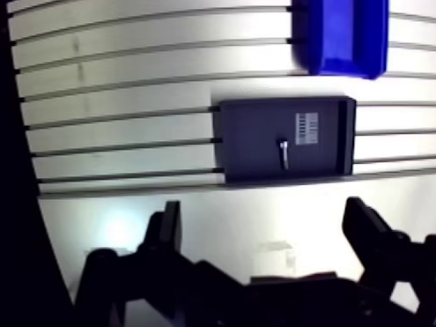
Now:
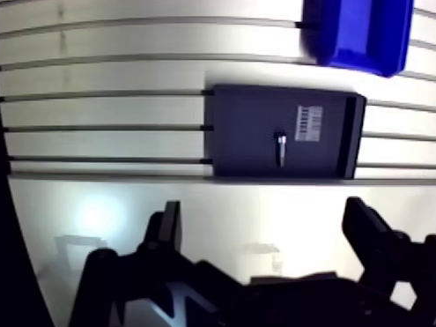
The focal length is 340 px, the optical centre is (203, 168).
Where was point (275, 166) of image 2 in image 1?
[280, 169]
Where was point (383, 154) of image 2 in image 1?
[378, 150]
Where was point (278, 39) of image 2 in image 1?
[272, 55]
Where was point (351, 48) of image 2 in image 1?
[338, 57]
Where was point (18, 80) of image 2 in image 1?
[41, 110]
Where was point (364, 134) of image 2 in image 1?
[357, 133]
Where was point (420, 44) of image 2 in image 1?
[402, 45]
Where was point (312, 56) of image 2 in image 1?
[304, 68]
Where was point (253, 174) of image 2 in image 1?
[261, 178]
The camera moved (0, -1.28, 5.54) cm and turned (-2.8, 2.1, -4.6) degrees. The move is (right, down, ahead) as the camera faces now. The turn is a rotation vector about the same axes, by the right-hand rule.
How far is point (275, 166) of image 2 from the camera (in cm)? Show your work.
In image 1: (280, 169)
Lens distortion: small
Without the rotation = (280, 169) rotated by (2.8, -2.1, 4.6) degrees = (267, 158)
Disparity in x = 267 − 275 = -8 px, too small to triangulate
Estimated depth ≈ 48.5 cm
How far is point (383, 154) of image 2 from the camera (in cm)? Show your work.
In image 1: (378, 150)
Lens distortion: too large to triangulate
Estimated depth ≈ 48.1 cm
